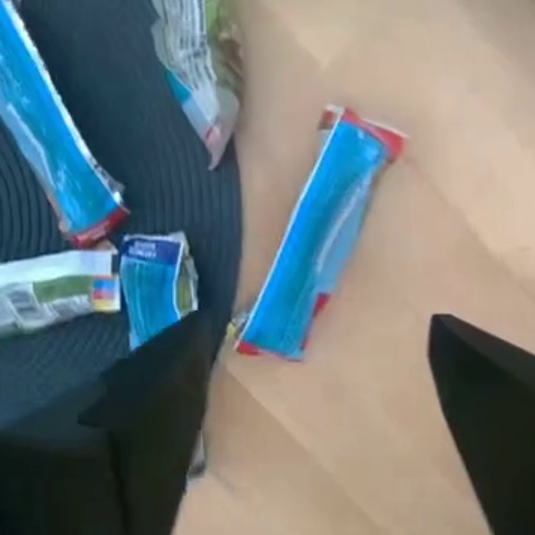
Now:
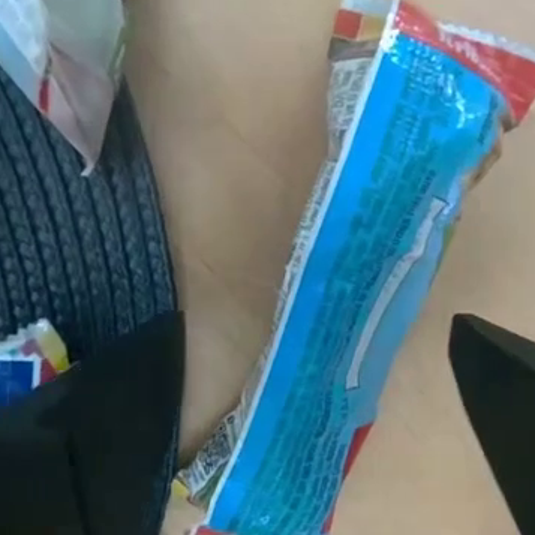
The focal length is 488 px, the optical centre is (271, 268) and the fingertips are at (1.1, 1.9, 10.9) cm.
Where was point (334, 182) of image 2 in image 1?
[313, 173]
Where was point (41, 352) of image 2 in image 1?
[181, 242]
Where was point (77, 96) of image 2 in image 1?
[221, 134]
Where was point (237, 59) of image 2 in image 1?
[281, 127]
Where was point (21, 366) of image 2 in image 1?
[176, 244]
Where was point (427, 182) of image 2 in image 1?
[352, 177]
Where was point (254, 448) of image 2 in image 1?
[270, 291]
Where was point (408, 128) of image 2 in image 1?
[344, 155]
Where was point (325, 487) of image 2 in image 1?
[302, 319]
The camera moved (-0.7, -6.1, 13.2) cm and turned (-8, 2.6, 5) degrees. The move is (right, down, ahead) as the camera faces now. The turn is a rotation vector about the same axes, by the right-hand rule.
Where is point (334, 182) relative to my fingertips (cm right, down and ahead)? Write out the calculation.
Same point in image 1: (313, 173)
Lens distortion: small
With the camera's turn undone = (313, 173) rotated by (8, -2.6, -5) degrees = (280, 98)
Parallax in y = 98 − 182 = -84 px
Pixels from centre = 98 − 268 = -170 px
Depth = (focal length × move down − pixels from centre × move ahead) ÷ parallax = (488 × (-6.1) − (-170) × 13.2) ÷ (-84) = (-2976.8 − (-2244)) ÷ (-84) = -732.8 ÷ (-84) = 8.7 cm
Right of the camera = (x − centre x) × depth ÷ focal length = (334 − 271) × 8.7 ÷ 488 = 1.1 cm
Down from the camera = (y − centre y) × depth ÷ focal length = (182 − 268) × 8.7 ÷ 488 = -1.5 cm
From the fingertips = (right, down, depth) − fingertips = (1.1, -1.5, 8.7) − (1.1, 1.9, 10.9) = (0.0, -3.4, -2.2) cm
Between the fingers? no
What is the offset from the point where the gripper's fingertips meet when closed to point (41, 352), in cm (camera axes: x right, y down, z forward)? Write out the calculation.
Same point in image 1: (181, 242)
Lens distortion: small
With the camera's turn undone = (181, 242) rotated by (8, -2.6, -5) degrees = (151, 181)
Parallax in y = 181 − 352 = -171 px
Pixels from centre = 181 − 268 = -87 px
Depth = (focal length × move down − pixels from centre × move ahead) ÷ parallax = (488 × (-6.1) − (-87) × 13.2) ÷ (-171) = (-2976.8 − (-1148.4)) ÷ (-171) = -1828.4 ÷ (-171) = 10.7 cm
Right of the camera = (x − centre x) × depth ÷ focal length = (41 − 271) × 10.7 ÷ 488 = -5.0 cm
Down from the camera = (y − centre y) × depth ÷ focal length = (352 − 268) × 10.7 ÷ 488 = 1.8 cm
From the fingertips = (right, down, depth) − fingertips = (-5.0, 1.8, 10.7) − (1.1, 1.9, 10.9) = (-6.1, -0.1, -0.2) cm
Between the fingers? no
